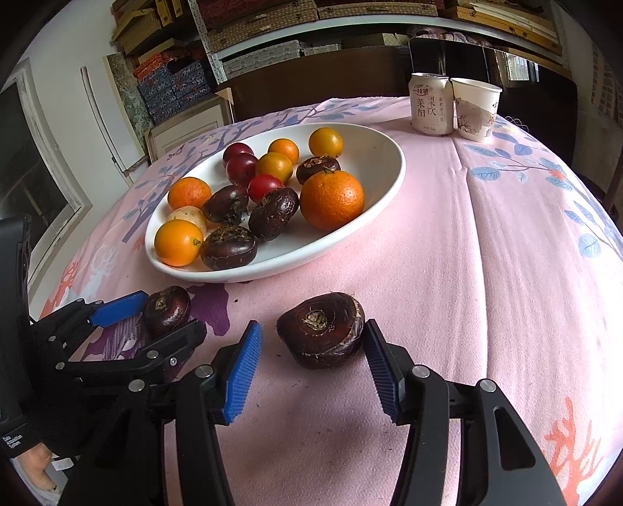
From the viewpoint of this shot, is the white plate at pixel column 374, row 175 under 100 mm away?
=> nope
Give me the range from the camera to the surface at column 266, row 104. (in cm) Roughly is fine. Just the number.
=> 94
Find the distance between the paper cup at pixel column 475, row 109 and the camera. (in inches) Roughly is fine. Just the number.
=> 8
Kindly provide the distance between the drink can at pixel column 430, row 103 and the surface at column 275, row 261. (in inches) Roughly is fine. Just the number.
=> 12
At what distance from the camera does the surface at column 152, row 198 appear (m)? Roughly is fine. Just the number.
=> 0.34
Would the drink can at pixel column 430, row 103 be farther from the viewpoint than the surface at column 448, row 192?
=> yep
